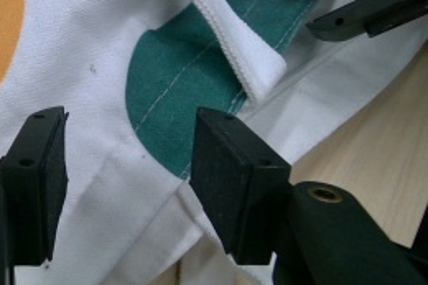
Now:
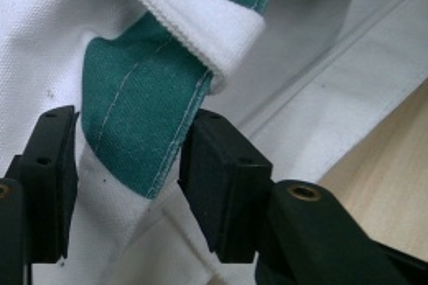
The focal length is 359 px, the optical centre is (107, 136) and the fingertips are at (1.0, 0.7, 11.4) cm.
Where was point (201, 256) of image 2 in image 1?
[195, 218]
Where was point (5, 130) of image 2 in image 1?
[49, 91]
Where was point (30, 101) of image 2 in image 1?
[75, 70]
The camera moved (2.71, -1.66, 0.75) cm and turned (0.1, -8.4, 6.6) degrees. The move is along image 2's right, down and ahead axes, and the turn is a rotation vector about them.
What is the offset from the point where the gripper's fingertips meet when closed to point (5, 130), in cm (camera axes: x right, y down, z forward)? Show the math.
Match in image 1: (49, 91)
Lens distortion: small
Corrected for the turn = (49, 91) rotated by (-0.1, 8.4, -6.6) degrees = (97, 96)
Parallax in x = 97 − 5 = 92 px
Pixels from centre = 97 − 107 = -10 px
Depth = (focal length × move right − pixels from centre × move ahead) ÷ parallax = (359 × 2.71 − (-10) × 0.75) ÷ 92 = (972.89 − (-7.5)) ÷ 92 = 980.39 ÷ 92 = 10.7 cm
Right of the camera = (x − centre x) × depth ÷ focal length = (5 − 107) × 10.7 ÷ 359 = -3.0 cm
Down from the camera = (y − centre y) × depth ÷ focal length = (130 − 136) × 10.7 ÷ 359 = -0.2 cm
Offset = (right, down, depth) − fingertips = (-3.0, -0.2, 10.7) − (1.0, 0.7, 11.4) = (-4.0, -0.9, -0.7) cm
Would the fingertips close on that exact spot? maybe
